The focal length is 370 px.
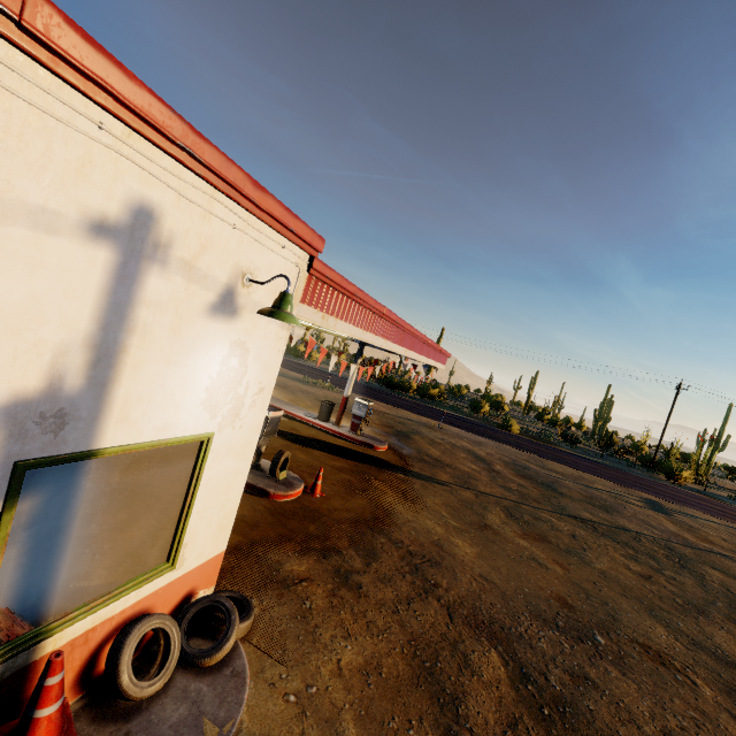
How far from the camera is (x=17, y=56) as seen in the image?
6.02 feet

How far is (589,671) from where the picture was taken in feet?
19.1

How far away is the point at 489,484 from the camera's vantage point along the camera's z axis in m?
14.8

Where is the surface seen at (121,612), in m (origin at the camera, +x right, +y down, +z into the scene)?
(-2.39, 2.37, 3.56)

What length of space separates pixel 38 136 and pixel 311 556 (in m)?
6.68

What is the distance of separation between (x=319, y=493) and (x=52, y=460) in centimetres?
728

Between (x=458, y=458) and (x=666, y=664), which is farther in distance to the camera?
(x=458, y=458)

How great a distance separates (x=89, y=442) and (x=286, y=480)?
672cm

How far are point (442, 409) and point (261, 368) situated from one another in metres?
31.4

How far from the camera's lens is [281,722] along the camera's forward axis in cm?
375

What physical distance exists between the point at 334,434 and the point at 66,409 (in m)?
13.4

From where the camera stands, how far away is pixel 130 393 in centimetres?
295

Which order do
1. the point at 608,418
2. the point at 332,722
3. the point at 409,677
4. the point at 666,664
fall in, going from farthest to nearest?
the point at 608,418 > the point at 666,664 > the point at 409,677 > the point at 332,722

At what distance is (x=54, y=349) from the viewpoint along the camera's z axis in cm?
237

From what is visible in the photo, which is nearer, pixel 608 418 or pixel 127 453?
pixel 127 453

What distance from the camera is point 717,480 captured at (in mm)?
42656

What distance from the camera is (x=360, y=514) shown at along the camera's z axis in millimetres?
8984

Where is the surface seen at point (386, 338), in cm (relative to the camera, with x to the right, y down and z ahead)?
(43, -67, 842)

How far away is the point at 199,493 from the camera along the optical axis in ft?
13.4

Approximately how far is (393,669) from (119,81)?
254 inches

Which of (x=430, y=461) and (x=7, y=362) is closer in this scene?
(x=7, y=362)

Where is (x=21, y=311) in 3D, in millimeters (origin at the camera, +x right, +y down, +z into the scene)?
(-2030, -333, 2154)

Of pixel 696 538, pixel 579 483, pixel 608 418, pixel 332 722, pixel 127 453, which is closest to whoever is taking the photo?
pixel 127 453
